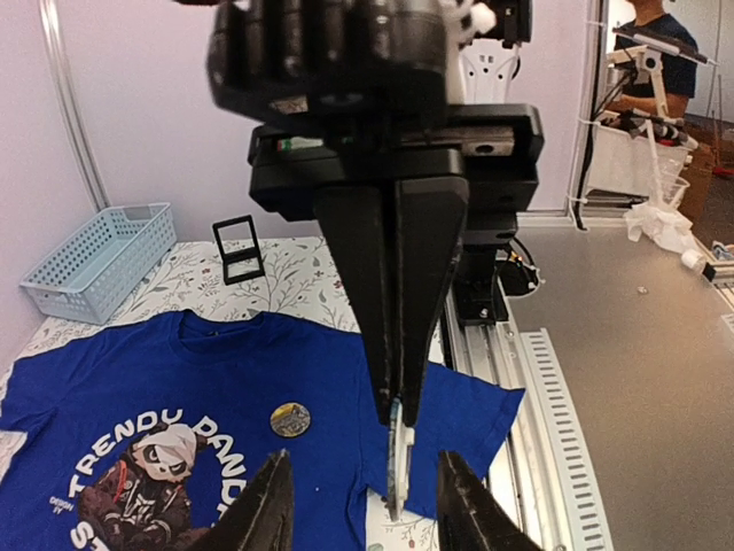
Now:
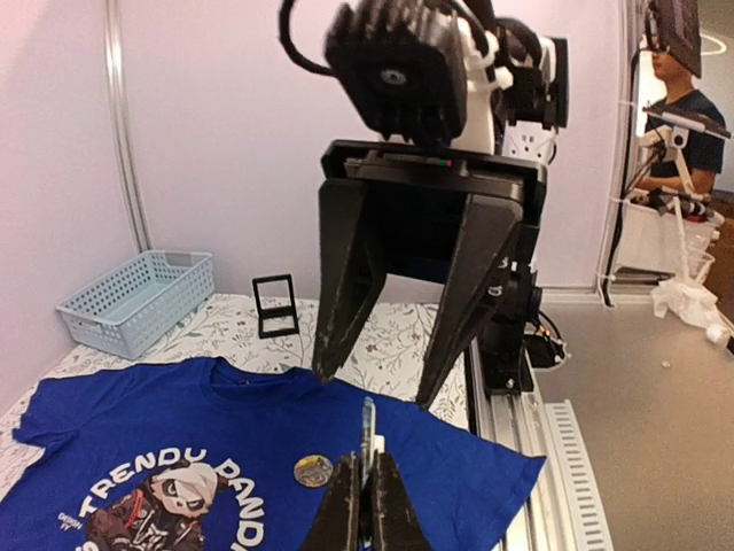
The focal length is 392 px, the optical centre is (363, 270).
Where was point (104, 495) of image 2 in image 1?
[90, 471]
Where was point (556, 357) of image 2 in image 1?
[530, 284]
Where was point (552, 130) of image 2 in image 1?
[514, 47]
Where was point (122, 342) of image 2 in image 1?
[88, 308]
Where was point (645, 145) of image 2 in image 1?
[614, 64]
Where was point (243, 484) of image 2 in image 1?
[222, 441]
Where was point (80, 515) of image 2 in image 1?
[70, 496]
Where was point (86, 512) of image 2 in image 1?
[75, 492]
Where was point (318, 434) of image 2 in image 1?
[291, 380]
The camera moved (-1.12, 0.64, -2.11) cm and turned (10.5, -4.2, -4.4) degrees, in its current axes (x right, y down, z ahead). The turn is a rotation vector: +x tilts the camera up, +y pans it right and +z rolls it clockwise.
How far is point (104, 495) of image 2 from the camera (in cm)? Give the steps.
Match in image 1: (90, 471)
Lens distortion: too large to triangulate
Depth by eye ≈ 33.0 cm
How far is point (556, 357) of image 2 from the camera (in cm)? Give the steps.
Match in image 1: (530, 284)
Lens distortion: too large to triangulate
Depth by eye ≈ 53.8 cm
